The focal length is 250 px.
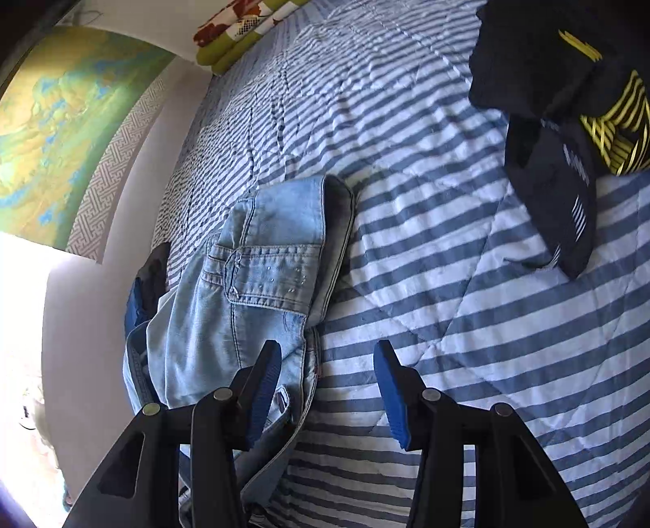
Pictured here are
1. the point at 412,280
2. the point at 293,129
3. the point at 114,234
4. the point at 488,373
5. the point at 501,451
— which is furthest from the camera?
the point at 114,234

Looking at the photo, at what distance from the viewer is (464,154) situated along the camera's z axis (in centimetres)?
12.0

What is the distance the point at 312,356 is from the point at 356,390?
0.041 metres

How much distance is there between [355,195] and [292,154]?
109 millimetres

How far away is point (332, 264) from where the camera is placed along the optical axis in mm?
175

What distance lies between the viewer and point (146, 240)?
2.399 ft

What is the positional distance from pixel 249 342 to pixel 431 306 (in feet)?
0.488

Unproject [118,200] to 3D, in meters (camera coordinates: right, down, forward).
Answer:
(-0.740, -0.289, 0.636)

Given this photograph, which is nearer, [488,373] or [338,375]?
[488,373]

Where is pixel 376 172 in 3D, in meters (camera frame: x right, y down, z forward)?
(0.036, -0.076, 0.162)

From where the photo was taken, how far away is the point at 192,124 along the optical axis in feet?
2.933

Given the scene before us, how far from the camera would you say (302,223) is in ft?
0.610

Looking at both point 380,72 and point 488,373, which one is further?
point 380,72

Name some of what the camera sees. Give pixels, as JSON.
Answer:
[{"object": "jeans", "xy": [252, 276]}]

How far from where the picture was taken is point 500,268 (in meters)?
0.102

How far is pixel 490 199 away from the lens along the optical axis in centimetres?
10.8

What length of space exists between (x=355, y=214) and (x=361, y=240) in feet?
0.068

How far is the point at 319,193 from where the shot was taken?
0.178 metres
